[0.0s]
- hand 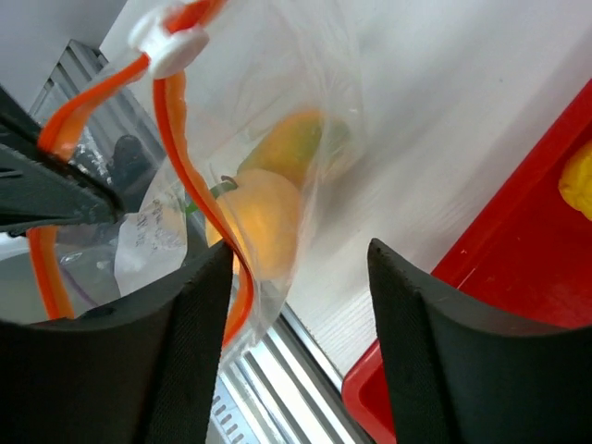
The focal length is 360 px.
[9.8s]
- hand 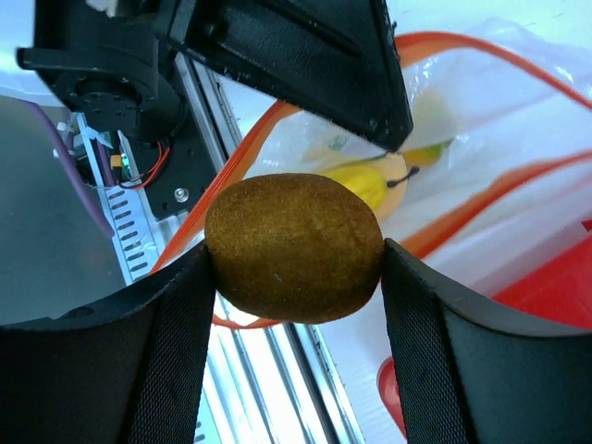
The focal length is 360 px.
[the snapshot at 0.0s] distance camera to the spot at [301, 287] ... 344 millimeters
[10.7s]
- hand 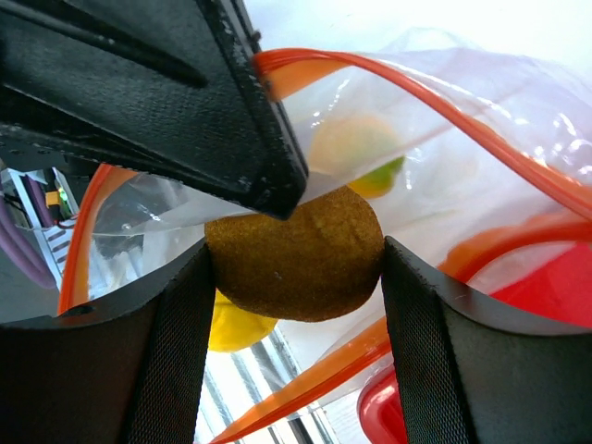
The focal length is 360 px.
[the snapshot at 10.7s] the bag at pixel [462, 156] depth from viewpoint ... 325 millimeters
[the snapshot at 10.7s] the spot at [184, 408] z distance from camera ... 108 millimeters
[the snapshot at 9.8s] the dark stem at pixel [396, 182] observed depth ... 321 millimeters
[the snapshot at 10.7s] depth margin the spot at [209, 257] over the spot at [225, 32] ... 64 millimeters
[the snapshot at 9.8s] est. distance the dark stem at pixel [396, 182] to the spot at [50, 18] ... 275 millimeters
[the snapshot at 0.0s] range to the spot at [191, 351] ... 87 millimeters
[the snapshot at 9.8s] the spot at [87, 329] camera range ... 61 millimeters
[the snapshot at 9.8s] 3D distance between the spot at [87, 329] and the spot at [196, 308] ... 58 millimeters
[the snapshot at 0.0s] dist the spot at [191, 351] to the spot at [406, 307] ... 57 millimeters
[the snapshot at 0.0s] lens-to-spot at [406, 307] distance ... 98 millimeters
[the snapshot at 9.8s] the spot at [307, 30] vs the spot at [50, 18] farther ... the spot at [50, 18]
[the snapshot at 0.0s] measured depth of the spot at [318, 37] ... 353 millimeters
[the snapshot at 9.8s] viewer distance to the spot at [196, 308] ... 119 millimeters
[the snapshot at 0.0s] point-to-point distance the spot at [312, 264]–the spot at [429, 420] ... 266 millimeters
